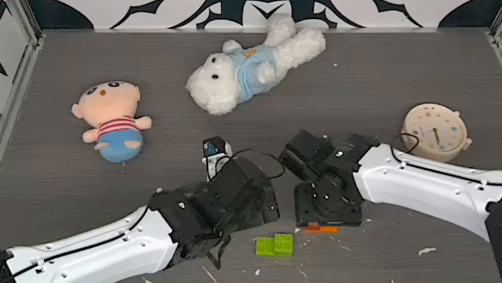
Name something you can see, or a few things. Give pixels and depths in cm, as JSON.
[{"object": "lime green 2x2 lego brick", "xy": [282, 242], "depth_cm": 86.8}, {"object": "plush doll striped shirt", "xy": [113, 105], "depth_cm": 99.0}, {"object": "white teddy bear blue shirt", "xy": [226, 78], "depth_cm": 102.4}]
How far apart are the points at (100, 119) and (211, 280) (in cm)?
38.0
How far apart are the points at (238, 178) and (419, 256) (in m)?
0.449
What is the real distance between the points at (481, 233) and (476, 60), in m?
0.802
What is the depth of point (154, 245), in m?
0.551
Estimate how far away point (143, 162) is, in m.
0.994
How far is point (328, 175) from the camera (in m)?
0.655
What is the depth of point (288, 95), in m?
1.099
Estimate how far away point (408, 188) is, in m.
0.568
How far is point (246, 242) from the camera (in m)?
0.893
